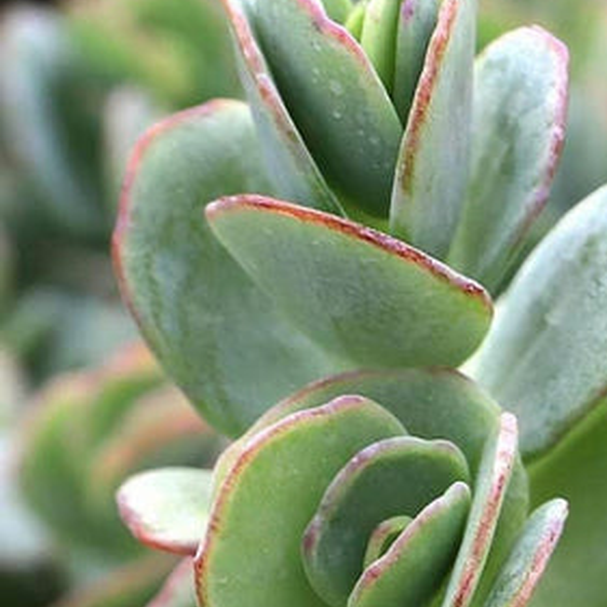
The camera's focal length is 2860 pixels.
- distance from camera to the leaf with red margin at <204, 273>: 10.7 in
